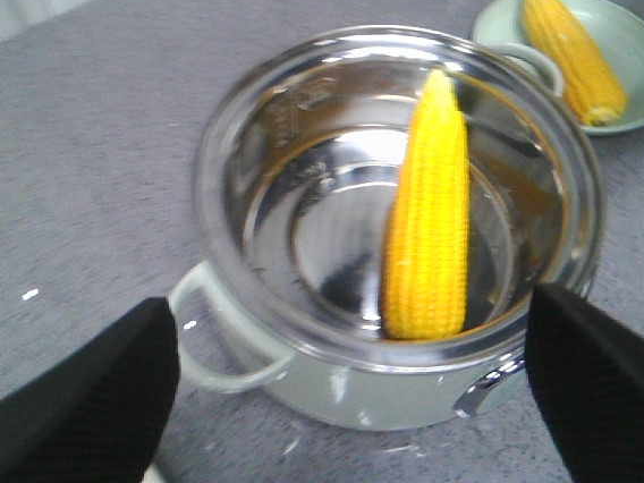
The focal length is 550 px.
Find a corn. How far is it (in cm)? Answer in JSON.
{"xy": [595, 96], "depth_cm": 48.7}
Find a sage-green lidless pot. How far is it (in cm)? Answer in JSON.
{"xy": [303, 145], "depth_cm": 41.6}
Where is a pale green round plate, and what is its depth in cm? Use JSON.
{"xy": [641, 58], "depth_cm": 55.8}
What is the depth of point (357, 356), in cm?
25.7
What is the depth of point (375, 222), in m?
0.435
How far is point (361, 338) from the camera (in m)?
0.267
